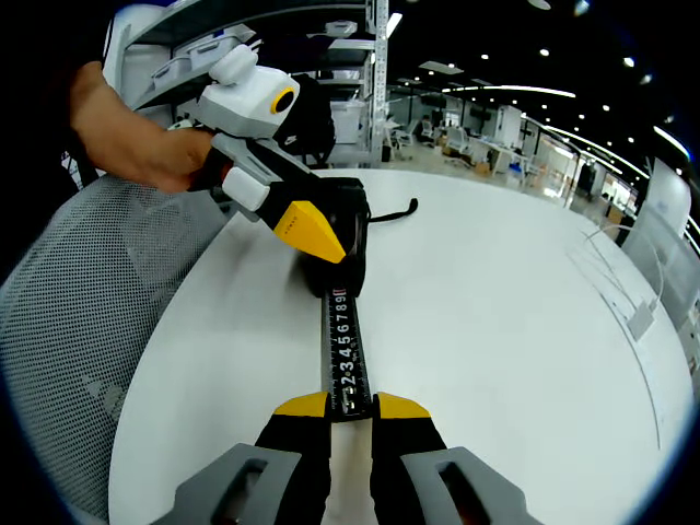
The surface at [358, 296] — depth? Use metres. A rough figure will do.
0.19 meters

How far away does the surface at [224, 404] sit from the point where this was shot? Use metres. A rough figure will do.
0.12 meters

please estimate depth for the surface at [429, 139]
Use metres. A rough figure will do.
4.30 meters

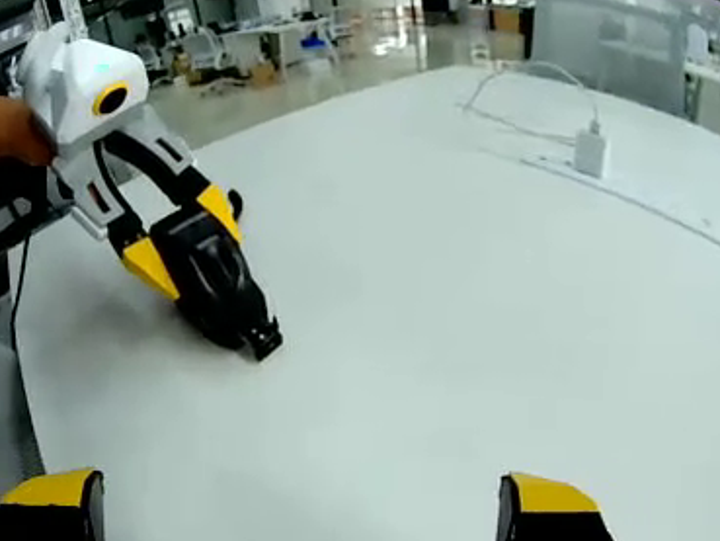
The surface at [328, 28] — depth? Use metres. A rough figure will do.
4.42 meters

How far away does the surface at [268, 540] sit from the point where this was shot? Use metres. A rough figure will do.
0.17 meters

please estimate depth for the surface at [281, 77]
Use metres. A rough figure will do.
4.17 meters

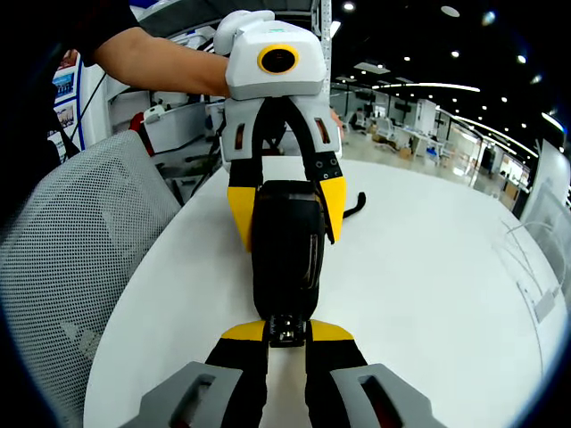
The surface at [150, 259] — depth? Use metres. A rough figure will do.
0.18 meters

How far away does the surface at [406, 104] sit from the point where this was shot? Use metres. A rough figure will do.
3.78 meters

please estimate depth for the surface at [300, 88]
Use metres. A rough figure will do.
0.11 meters

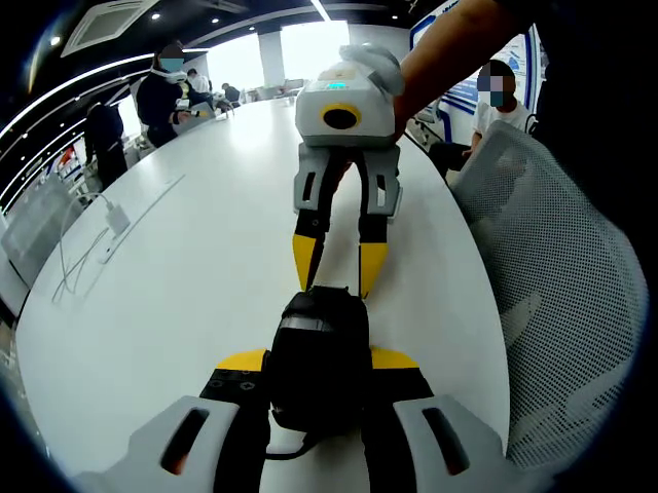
The surface at [416, 270] — depth? Use metres. A rough figure will do.
0.22 meters

How far away does the surface at [198, 125] sit from the point where this was shot? Use metres. A rough figure will do.
1.07 meters

please estimate depth for the surface at [286, 235]
Use metres. A rough figure will do.
0.26 meters

